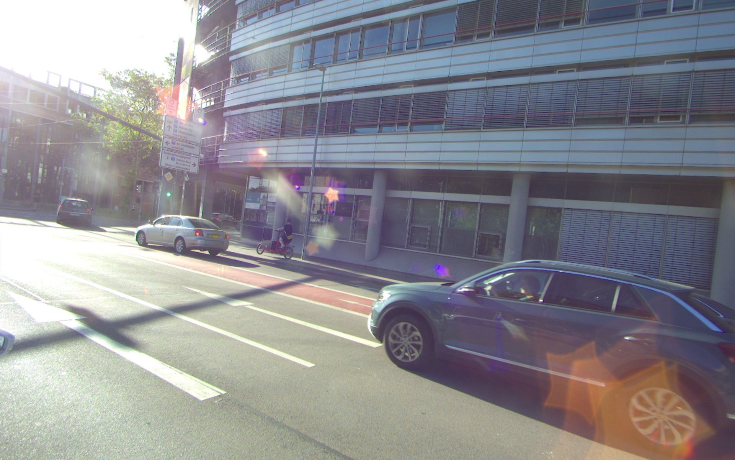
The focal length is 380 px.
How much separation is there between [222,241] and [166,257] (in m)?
2.27

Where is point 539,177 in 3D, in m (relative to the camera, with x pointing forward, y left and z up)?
(14.11, -6.37, 2.24)

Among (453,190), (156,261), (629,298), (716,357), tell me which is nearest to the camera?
(716,357)

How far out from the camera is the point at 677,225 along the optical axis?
12.1m

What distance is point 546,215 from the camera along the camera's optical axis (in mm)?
14206

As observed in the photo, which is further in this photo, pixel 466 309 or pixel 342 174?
pixel 342 174

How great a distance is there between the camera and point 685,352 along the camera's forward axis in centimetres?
331

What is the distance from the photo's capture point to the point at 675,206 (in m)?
12.1

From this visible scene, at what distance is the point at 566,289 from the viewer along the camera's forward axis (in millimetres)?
4354

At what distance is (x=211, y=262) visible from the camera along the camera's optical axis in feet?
45.1

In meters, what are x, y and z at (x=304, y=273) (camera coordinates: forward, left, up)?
(13.92, 2.39, -1.19)

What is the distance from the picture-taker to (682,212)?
1201 cm

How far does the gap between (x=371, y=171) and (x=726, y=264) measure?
12703 mm

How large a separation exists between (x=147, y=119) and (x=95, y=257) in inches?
1489

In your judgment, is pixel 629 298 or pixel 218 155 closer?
pixel 629 298

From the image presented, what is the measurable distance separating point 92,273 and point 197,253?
309 inches

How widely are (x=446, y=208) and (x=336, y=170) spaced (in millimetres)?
5767

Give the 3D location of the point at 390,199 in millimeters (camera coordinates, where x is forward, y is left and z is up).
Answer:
(17637, -1005, 1820)

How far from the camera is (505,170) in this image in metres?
13.7

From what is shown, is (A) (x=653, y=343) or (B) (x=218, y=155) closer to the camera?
(A) (x=653, y=343)

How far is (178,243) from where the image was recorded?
14827mm

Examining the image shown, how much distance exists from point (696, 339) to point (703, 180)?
441 inches

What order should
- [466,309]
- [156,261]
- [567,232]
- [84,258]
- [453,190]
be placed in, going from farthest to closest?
1. [453,190]
2. [567,232]
3. [156,261]
4. [84,258]
5. [466,309]
